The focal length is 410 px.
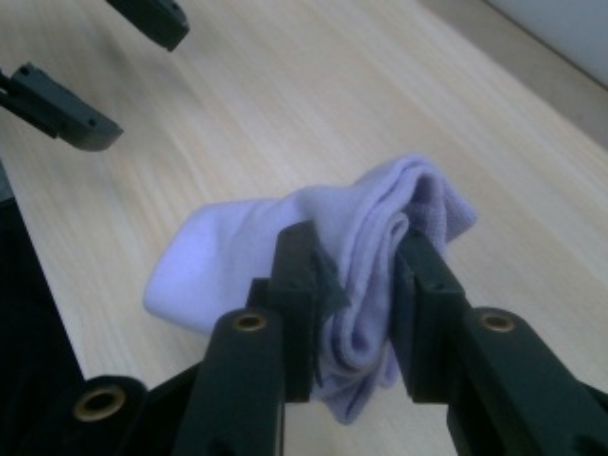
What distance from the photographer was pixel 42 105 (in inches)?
6.26

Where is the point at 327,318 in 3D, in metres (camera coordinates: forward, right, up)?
(0.080, 0.005, -0.017)

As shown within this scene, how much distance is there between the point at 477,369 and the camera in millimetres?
60

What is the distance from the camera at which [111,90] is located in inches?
8.85

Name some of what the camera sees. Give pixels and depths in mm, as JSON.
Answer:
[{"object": "lavender sock", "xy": [363, 228], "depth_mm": 86}]

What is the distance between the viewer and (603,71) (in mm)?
198

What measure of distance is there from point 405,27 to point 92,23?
188 millimetres

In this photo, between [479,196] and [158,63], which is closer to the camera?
[479,196]

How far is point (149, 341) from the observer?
0.163 meters

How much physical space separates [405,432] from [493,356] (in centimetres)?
10.1

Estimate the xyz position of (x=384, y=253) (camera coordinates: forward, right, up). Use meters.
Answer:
(0.087, 0.017, -0.005)

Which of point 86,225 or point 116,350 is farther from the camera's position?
point 86,225

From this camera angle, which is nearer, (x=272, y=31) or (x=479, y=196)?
(x=479, y=196)

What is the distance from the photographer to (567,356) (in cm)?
15.2

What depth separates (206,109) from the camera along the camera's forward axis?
0.708 feet

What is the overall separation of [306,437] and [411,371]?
8.6cm

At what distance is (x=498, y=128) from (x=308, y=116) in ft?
0.308

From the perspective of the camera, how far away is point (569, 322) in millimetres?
158
